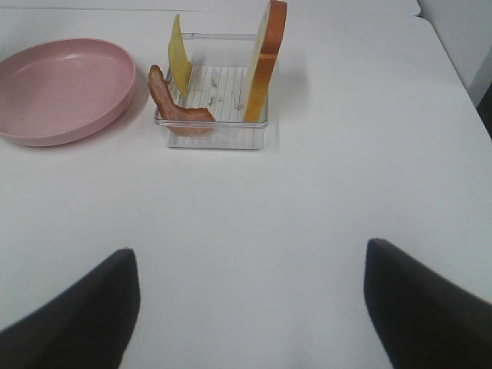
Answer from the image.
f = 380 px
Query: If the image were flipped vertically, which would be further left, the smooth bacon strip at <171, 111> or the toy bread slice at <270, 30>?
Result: the smooth bacon strip
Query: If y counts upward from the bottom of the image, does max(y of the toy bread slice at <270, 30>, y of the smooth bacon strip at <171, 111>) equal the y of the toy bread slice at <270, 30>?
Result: yes
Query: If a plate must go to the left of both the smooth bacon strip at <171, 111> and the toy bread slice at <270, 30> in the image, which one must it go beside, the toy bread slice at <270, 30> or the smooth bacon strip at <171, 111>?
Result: the smooth bacon strip
